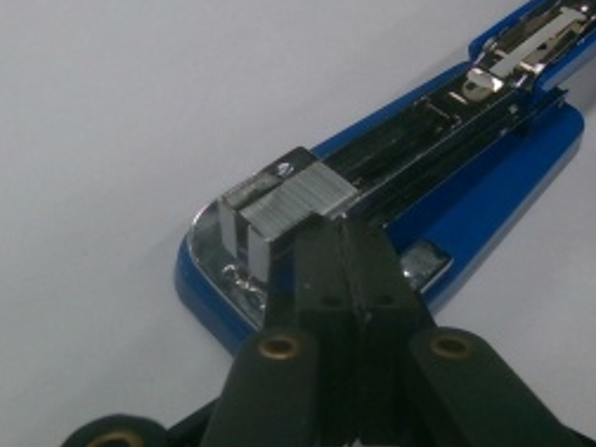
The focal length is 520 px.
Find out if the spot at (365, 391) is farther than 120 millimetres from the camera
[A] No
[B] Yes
A

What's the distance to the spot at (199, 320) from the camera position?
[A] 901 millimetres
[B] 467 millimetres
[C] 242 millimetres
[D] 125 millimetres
D

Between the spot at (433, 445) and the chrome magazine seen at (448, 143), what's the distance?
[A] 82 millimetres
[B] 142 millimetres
A

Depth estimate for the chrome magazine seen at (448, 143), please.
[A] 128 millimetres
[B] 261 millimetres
A

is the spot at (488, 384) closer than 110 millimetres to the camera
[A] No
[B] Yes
B

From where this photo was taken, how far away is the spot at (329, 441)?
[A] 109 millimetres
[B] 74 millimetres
B

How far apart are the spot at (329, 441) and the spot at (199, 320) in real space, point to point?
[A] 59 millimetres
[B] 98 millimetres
A

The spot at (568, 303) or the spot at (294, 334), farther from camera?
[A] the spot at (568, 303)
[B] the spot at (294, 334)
A

